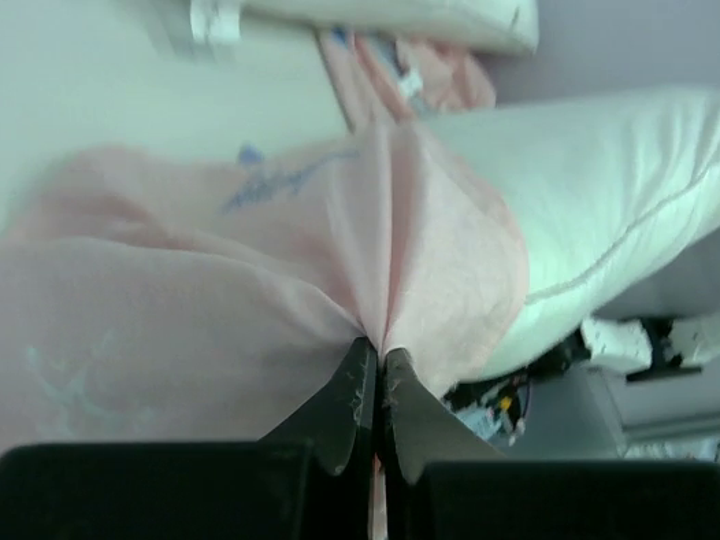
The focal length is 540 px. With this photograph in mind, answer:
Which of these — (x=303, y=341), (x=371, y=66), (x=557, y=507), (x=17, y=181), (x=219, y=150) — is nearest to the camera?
(x=557, y=507)

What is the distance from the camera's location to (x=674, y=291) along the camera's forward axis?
788 mm

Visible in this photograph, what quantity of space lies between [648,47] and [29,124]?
79.4 centimetres

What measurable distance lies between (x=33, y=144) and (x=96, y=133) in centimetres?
5.2

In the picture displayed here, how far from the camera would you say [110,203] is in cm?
41.3

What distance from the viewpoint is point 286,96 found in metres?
0.641

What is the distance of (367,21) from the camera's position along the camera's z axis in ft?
2.287

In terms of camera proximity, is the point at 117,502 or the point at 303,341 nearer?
the point at 117,502

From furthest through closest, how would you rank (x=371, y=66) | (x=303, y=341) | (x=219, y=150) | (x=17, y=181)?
(x=371, y=66), (x=219, y=150), (x=17, y=181), (x=303, y=341)

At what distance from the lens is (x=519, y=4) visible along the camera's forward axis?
2.573 feet

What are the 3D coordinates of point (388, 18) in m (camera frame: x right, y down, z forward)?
(0.037, -0.327, 0.700)

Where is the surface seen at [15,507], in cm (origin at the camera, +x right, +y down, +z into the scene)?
(-2.1, 1.4, 3.2)

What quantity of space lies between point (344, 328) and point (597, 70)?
2.736ft

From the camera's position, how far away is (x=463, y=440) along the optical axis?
7.9 centimetres

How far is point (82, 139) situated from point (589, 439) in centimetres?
79.0

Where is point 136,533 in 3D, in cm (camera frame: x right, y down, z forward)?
(-1.3, 1.6, 3.1)

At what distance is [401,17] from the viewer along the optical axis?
70.4cm

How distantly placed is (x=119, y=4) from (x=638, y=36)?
697mm

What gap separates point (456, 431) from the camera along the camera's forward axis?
8.3cm

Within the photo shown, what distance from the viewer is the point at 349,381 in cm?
10.9

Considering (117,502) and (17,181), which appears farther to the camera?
(17,181)

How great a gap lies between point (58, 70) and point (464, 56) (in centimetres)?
60.8

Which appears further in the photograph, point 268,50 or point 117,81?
point 268,50
